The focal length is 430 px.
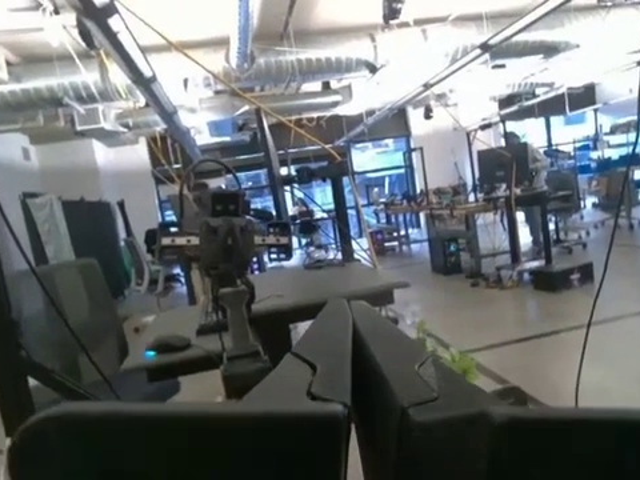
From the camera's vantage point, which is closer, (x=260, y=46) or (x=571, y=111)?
(x=260, y=46)

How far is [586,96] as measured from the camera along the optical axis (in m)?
5.704

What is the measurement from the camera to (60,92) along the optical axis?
421.8 centimetres

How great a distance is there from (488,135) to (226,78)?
3424mm

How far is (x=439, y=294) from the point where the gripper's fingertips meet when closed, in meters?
4.865

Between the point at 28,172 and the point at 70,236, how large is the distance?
3.444 feet

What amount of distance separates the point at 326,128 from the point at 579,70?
3342 mm

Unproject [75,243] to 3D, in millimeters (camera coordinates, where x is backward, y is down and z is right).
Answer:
(-5137, 43, -2951)

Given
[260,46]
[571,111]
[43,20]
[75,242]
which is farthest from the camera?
[571,111]

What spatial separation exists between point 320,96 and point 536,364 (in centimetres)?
413.3

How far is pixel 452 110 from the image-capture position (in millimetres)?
5747

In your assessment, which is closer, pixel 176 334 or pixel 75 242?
pixel 176 334

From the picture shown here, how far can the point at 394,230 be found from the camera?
19.935ft

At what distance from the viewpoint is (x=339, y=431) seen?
0.035m

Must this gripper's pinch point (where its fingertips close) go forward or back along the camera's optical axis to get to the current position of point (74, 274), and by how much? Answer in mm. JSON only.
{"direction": "forward", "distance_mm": 1930}

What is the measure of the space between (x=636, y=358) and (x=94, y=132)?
5.899 meters

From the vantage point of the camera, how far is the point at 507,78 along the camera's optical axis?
5718mm

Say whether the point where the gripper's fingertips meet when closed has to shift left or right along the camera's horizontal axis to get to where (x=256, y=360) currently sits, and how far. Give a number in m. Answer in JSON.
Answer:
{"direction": "left", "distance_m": 0.119}

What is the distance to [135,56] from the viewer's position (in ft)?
9.705

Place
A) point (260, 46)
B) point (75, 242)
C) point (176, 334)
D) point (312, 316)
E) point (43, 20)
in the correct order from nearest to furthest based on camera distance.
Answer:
point (312, 316) → point (176, 334) → point (43, 20) → point (260, 46) → point (75, 242)

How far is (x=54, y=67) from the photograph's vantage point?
4.103 metres

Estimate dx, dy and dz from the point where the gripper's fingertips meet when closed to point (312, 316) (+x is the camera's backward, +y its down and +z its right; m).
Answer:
(-1.039, 0.184, -0.029)

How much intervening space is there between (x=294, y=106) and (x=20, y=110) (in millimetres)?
3031

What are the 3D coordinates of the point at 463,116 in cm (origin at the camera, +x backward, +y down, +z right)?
(-579.5, -163.9, 190.4)

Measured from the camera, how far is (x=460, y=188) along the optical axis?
5.607 meters

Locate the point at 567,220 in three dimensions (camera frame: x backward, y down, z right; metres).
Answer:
(-5.235, -0.230, 2.973)

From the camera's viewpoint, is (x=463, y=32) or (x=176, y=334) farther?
(x=463, y=32)
